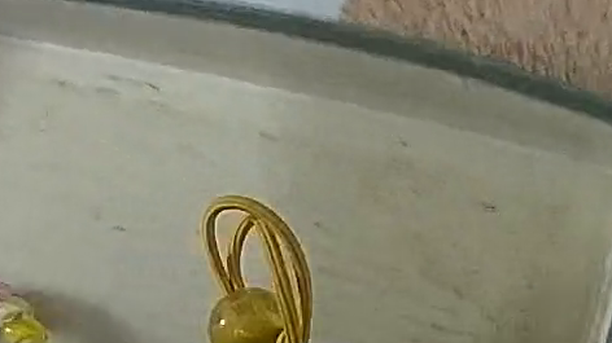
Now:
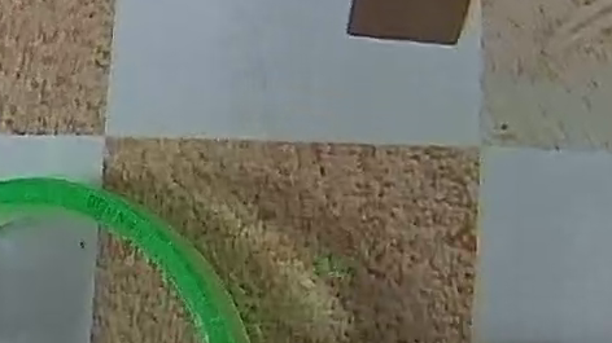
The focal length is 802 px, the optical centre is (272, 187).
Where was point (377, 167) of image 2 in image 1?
out of view
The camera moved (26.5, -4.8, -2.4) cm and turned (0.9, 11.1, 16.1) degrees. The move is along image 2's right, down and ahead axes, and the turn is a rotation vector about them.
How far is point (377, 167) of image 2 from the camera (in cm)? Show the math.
Same point in image 1: out of view, so can't triangulate
Estimated depth ~ 13.3 cm
